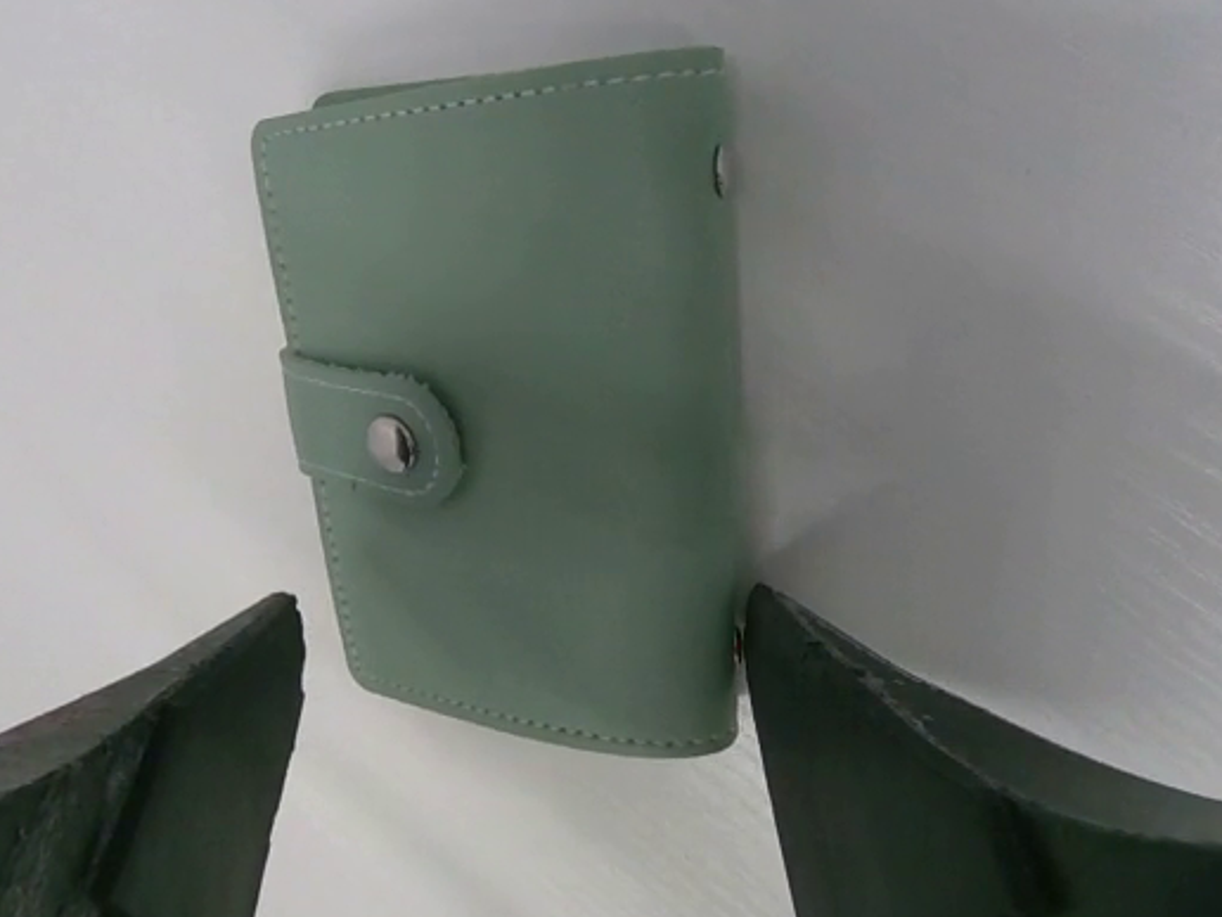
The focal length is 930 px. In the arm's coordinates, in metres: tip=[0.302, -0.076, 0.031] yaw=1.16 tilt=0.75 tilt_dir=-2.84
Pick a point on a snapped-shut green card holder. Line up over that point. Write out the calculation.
Snapped-shut green card holder: at (517, 418)
Where the gripper would land: (536, 606)
Error right in the picture ≈ -0.003 m
Error up in the picture ≈ 0.031 m
Picture right, in the arm's axes = (cos(yaw), sin(yaw)) = (cos(1.16), sin(1.16)) = (0.399, 0.917)
Picture up, in the arm's axes = (-sin(yaw), cos(yaw)) = (-0.917, 0.399)
Move = error right · picture right + error up · picture up = -0.003 · (0.399, 0.917) + 0.031 · (-0.917, 0.399) = (-0.030, 0.010) m
New position = tip + move = (0.302, -0.076) + (-0.030, 0.010) = (0.272, -0.066) m
Length of the move = √((-0.030)² + 0.010²) = 0.032 m
Already lined up (within 0.02 m)? 0.032 ≥ 0.02, so no
